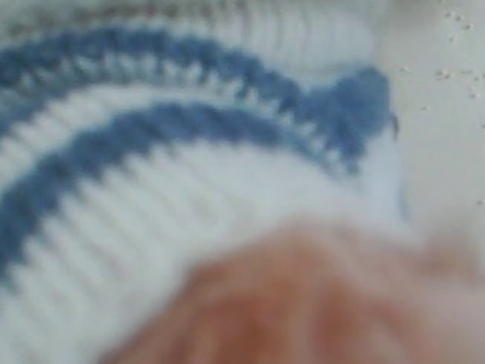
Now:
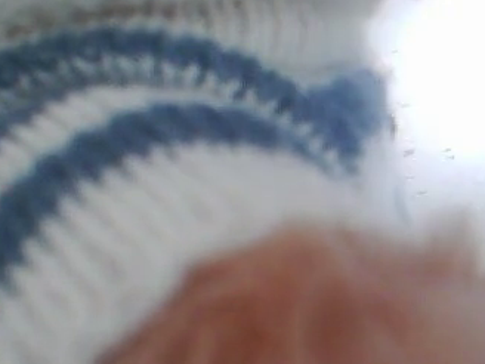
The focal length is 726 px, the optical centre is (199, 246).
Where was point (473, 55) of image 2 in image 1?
out of view
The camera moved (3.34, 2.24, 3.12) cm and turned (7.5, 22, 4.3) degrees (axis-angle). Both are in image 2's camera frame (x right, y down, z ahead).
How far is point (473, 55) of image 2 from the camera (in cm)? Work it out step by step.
Match in image 1: out of view, so can't triangulate
Estimated depth ≈ 48.0 cm
